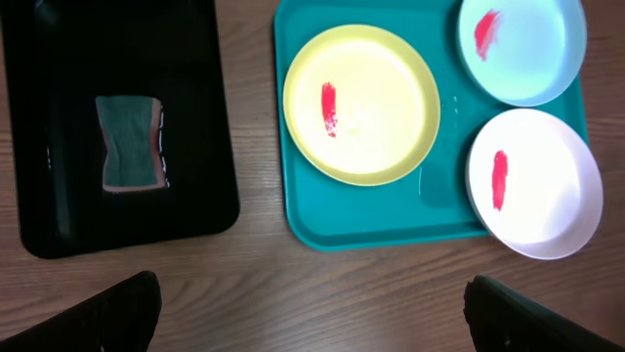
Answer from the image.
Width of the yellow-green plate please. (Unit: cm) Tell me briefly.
The yellow-green plate is approximately 18.7 cm in width.
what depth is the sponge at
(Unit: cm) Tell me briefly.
Looking through the camera, the sponge is about 30.2 cm away.
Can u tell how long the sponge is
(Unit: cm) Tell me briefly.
The longest visible dimension of the sponge is 9.2 cm.
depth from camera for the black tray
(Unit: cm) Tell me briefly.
In camera coordinates, the black tray has a depth of 31.0 cm.
